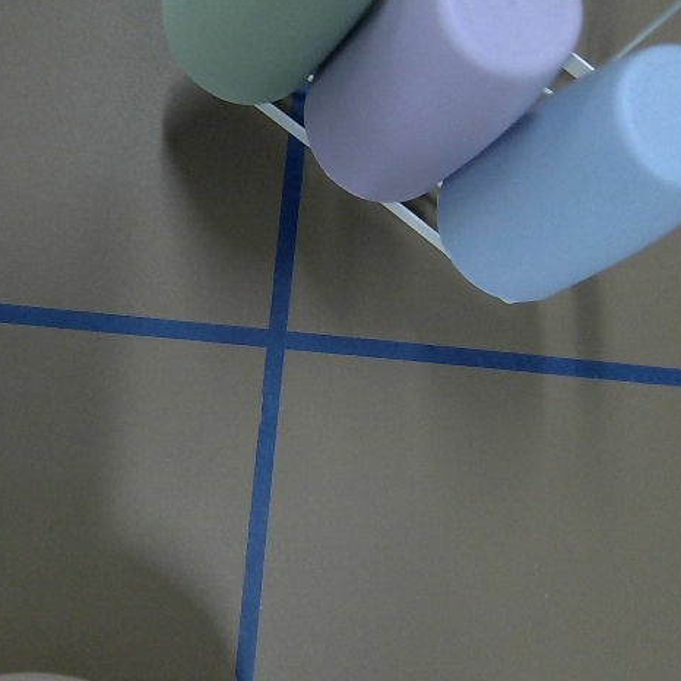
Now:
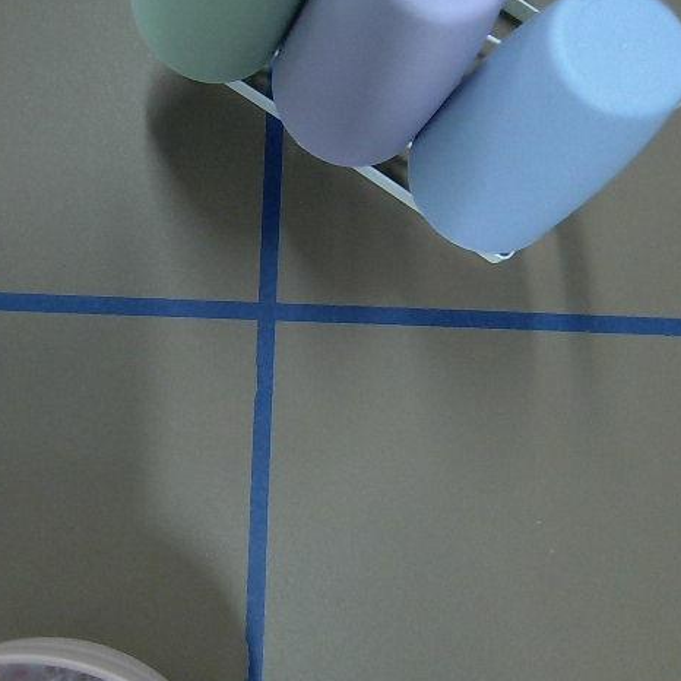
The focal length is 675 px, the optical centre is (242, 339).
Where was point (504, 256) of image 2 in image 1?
[519, 297]
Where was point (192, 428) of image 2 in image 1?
[192, 456]
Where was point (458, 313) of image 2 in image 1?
[469, 352]
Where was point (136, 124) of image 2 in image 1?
[152, 136]
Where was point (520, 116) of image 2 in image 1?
[572, 172]
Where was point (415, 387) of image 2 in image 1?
[422, 426]
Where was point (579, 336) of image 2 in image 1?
[587, 383]
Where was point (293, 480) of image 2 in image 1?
[293, 514]
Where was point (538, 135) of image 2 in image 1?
[589, 193]
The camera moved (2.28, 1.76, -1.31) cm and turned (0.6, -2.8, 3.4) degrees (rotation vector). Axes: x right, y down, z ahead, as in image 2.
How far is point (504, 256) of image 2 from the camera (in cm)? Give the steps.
Match in image 1: (519, 297)
Lens distortion: small
Without the rotation = (519, 297) rotated by (-0.6, 2.8, -3.4) degrees = (555, 286)
Parallax in x = 555 - 504 = 51 px
Pixels from centre = 555 - 242 = 313 px
Depth = (focal length · move right - pixels from centre · move ahead) / parallax = (675 · 2.28 - 313 · (-1.31)) / 51 = (1539 - (-410.03)) / 51 = 1949.03 / 51 = 38.2 cm
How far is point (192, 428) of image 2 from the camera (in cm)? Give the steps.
Match in image 1: (192, 456)
Lens distortion: small
Without the rotation = (192, 456) rotated by (-0.6, 2.8, -3.4) degrees = (232, 465)
Parallax in x = 232 - 192 = 40 px
Pixels from centre = 232 - 242 = -10 px
Depth = (focal length · move right - pixels from centre · move ahead) / parallax = (675 · 2.28 - (-10) · (-1.31)) / 40 = (1539 - 13.1) / 40 = 1525.9 / 40 = 38.1 cm
